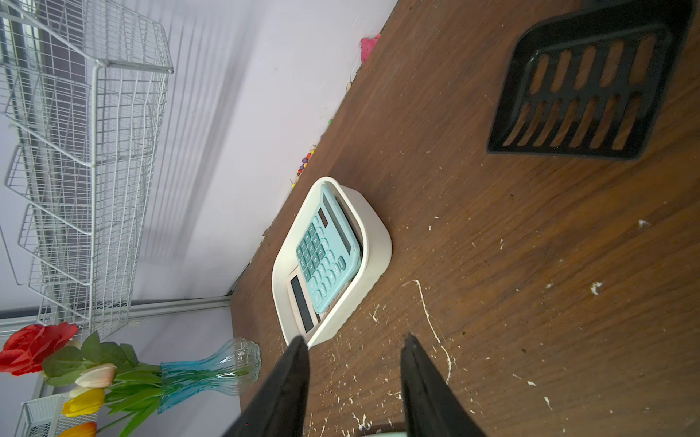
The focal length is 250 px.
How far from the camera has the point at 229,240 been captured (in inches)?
26.11

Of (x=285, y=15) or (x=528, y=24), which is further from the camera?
(x=285, y=15)

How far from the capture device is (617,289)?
0.180 m

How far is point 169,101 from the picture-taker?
0.398 m

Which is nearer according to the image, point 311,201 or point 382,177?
point 382,177

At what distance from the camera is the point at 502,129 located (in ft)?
0.756

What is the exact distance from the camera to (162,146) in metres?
0.443

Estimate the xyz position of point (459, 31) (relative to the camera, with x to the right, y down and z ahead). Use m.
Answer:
(0.131, -0.205, 0.298)

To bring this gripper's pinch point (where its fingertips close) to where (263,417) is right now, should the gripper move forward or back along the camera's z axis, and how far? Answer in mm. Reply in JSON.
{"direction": "back", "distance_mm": 33}

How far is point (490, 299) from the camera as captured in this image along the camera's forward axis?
24.1 centimetres

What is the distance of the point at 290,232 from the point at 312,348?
204 mm

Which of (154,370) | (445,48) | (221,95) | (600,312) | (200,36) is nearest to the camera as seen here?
(600,312)

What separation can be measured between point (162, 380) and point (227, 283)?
1.058ft

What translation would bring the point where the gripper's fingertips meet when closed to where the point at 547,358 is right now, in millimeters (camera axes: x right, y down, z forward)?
(163, 64, 110)

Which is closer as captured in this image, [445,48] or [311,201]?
[445,48]

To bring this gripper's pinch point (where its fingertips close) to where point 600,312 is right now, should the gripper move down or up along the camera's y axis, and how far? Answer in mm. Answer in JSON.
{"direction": "down", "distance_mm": 20}

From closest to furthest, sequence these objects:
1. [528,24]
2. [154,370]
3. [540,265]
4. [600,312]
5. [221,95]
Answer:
[600,312] → [540,265] → [528,24] → [221,95] → [154,370]

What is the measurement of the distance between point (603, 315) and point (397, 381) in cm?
22.0

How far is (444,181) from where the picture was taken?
29.0 centimetres

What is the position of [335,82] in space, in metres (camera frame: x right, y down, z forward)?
(-0.030, -0.222, 0.449)

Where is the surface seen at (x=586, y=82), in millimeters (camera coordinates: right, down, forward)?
(194, -100, 202)

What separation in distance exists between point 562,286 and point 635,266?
0.149 ft

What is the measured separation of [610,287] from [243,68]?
505mm

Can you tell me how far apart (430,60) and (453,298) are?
28.1cm

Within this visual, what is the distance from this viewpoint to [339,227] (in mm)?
323

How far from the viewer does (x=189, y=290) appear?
761mm

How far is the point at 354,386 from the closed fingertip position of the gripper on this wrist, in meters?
0.323
